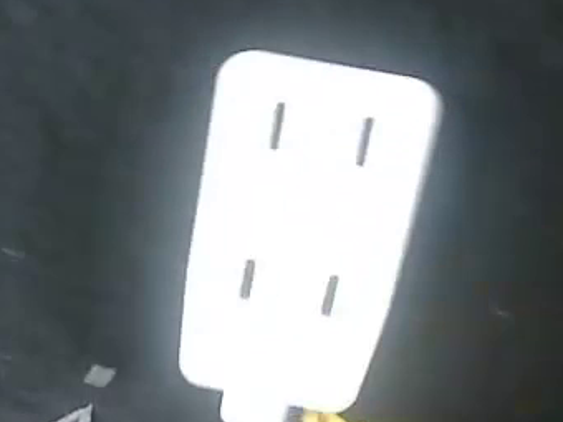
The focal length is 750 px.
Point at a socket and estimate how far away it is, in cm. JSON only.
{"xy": [305, 227], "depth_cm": 11.1}
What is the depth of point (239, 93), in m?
0.106
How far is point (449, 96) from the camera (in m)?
0.119
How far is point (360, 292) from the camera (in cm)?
11.3
